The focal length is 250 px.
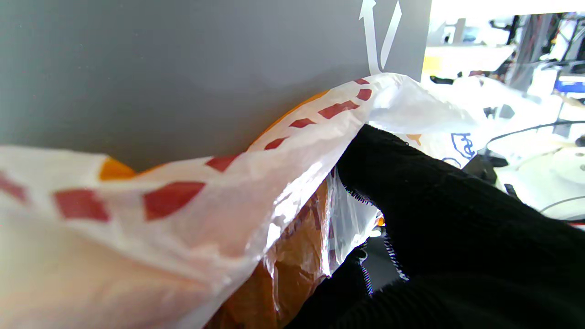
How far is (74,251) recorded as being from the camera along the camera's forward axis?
0.155 ft

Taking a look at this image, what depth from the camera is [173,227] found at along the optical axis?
0.053m

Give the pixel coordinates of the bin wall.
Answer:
(182, 69)

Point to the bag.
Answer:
(192, 210)

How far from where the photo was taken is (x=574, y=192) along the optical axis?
0.253 m

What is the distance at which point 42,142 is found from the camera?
5.0cm
